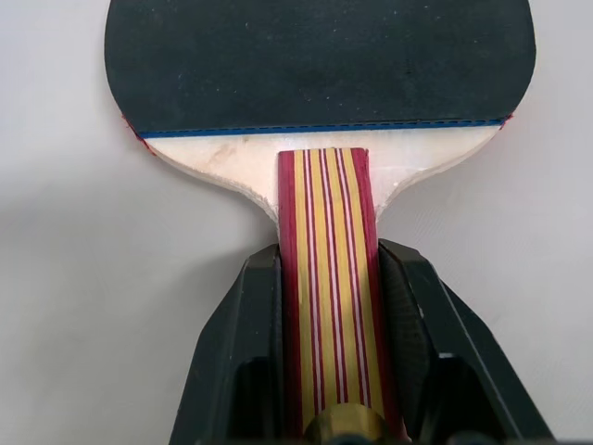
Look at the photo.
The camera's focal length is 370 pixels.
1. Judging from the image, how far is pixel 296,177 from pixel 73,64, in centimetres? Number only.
9.6
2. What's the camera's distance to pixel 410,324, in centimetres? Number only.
6.6
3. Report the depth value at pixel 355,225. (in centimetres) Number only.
8.7
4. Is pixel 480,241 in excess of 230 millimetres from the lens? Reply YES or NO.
NO
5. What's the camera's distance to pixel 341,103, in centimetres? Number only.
10.8
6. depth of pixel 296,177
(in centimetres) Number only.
9.5
